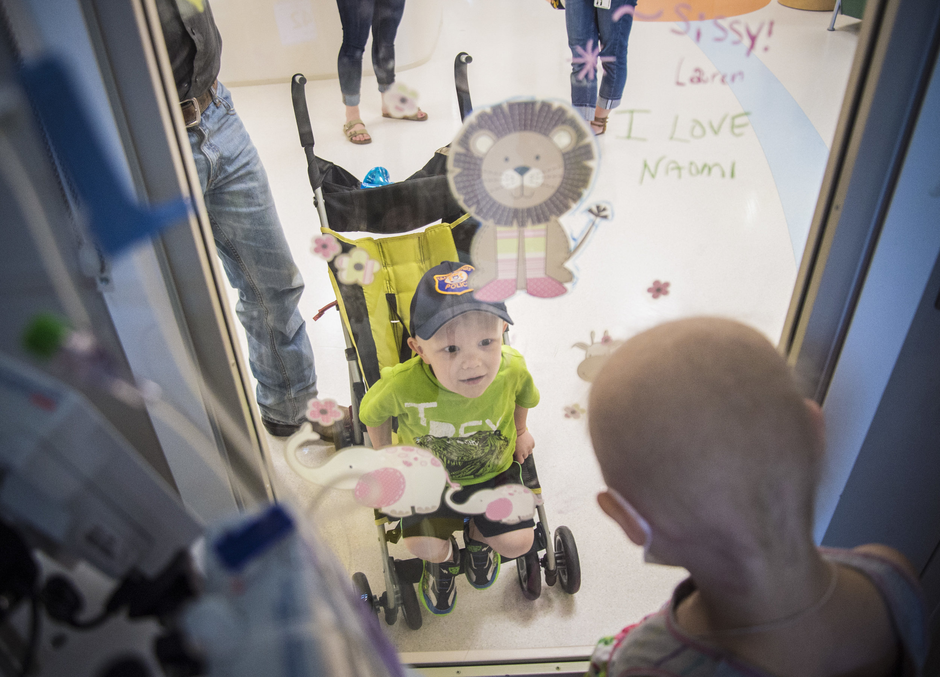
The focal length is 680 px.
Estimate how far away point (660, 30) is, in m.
0.979
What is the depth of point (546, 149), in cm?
103.0
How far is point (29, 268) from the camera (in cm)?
96.2
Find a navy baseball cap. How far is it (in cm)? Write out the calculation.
Position in the image: (446, 299)
Edges: (411, 309), (504, 303)
Size in pixels = √((504 − 411)² + (309 − 303)²) = 93 px
Real size ≈ 16.0 cm
Depth = focal length × real size / size in pixels = 680 × 16.0 / 93 = 117.0 cm
